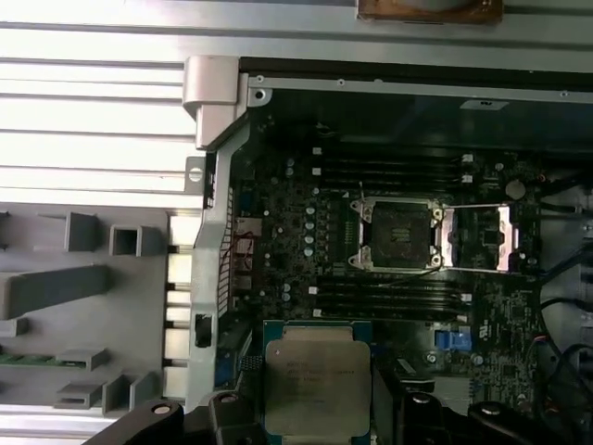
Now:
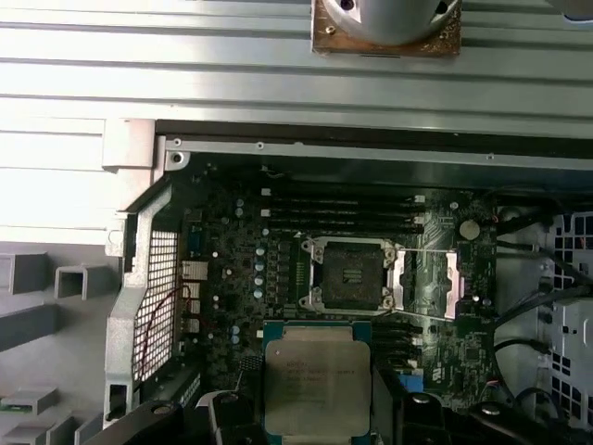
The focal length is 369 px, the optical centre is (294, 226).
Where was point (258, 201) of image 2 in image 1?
[307, 162]
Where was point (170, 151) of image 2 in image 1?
[252, 88]
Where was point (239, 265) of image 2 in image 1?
[288, 224]
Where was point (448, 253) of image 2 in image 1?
[501, 207]
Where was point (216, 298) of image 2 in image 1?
[267, 255]
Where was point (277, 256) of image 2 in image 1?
[326, 215]
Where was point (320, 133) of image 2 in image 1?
[398, 71]
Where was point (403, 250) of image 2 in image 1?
[452, 208]
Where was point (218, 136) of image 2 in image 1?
[299, 73]
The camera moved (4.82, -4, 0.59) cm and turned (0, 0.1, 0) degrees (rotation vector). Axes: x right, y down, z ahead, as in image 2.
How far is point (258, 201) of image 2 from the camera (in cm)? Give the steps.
In image 1: (307, 162)
Lens distortion: small
Without the rotation = (307, 162) rotated by (0, -0.1, 0) degrees = (306, 162)
Disparity in x = 306 - 258 = 48 px
Pixels from centre = 306 - 294 = 12 px
Depth = (focal length × move right - pixels from centre × move ahead) / disparity = (369 × 4.82 - 12 × 0.59) / 48 = (1778.58 - 7.08) / 48 = 1771.5 / 48 = 36.9 cm
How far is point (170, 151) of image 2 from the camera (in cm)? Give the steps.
In image 1: (252, 88)
Lens distortion: small
Without the rotation = (252, 88) rotated by (0, -0.1, 0) degrees = (251, 88)
Disparity in x = 251 - 170 = 81 px
Pixels from centre = 251 - 294 = -43 px
Depth = (focal length × move right - pixels from centre × move ahead) / disparity = (369 × 4.82 - (-43) × 0.59) / 81 = (1778.58 - (-25.37)) / 81 = 1803.95 / 81 = 22.3 cm
